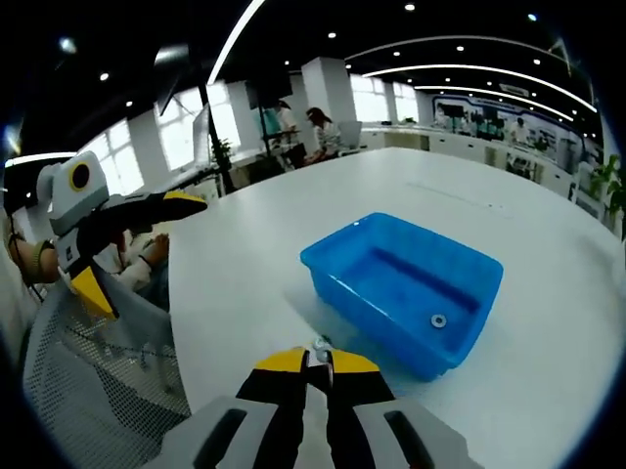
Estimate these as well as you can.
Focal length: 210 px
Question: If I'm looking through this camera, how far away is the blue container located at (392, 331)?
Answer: 13.1cm

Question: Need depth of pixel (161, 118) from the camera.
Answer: 242.6cm

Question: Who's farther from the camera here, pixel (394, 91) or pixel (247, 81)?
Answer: pixel (394, 91)

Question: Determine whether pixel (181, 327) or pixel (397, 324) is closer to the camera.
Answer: pixel (397, 324)

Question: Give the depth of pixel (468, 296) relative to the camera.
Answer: 16.7cm

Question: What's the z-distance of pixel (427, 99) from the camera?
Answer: 464.6cm

